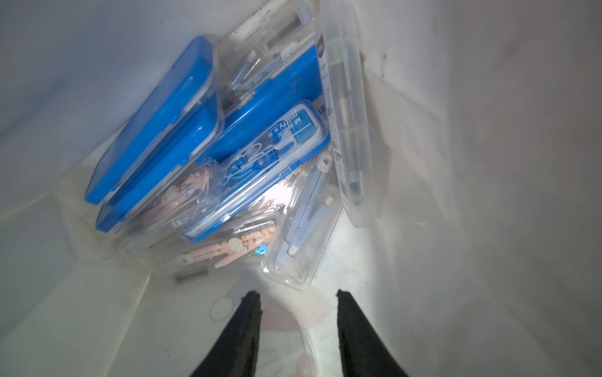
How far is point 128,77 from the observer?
15.5cm

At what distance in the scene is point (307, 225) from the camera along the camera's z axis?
7.65 inches

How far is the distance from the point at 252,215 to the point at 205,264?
2.78 inches

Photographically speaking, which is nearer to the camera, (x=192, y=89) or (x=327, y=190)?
(x=192, y=89)

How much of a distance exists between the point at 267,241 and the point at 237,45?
163mm

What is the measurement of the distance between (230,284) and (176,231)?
7.2 centimetres

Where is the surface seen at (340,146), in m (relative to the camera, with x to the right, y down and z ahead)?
(0.030, -0.025, 0.148)

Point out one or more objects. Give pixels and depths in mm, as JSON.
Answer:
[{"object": "printed label", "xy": [260, 170], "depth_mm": 178}, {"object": "pale blue compass", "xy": [303, 225], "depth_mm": 194}]

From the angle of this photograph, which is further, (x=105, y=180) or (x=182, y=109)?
(x=105, y=180)

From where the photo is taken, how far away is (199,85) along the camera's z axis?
0.465 ft

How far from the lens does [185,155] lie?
155 mm

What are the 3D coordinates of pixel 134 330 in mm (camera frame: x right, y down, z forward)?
(-145, 121, 186)

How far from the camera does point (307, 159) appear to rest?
0.579ft

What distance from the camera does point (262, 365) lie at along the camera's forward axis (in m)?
0.158

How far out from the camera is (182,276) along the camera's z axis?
0.215m

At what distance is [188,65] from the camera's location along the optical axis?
0.477 feet

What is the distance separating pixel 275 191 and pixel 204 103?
88 mm

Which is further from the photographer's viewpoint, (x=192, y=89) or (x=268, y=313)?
(x=268, y=313)
